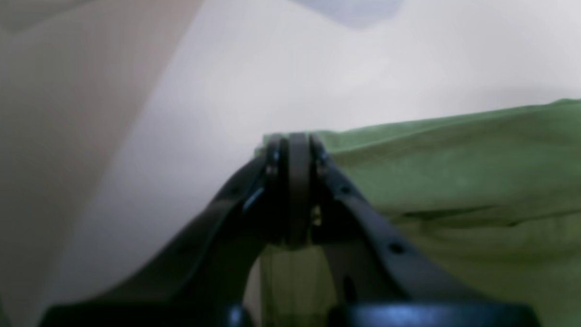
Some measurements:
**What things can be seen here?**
Green cloth, a dark gripper and a pale surface.

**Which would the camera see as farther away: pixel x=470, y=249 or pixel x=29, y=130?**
pixel x=29, y=130

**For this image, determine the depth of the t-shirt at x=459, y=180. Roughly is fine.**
19 cm

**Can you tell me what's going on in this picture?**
A dark gripper is positioned at a piece of green fabric lying on a pale, blurry surface.

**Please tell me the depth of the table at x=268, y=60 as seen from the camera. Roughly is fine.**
24 cm

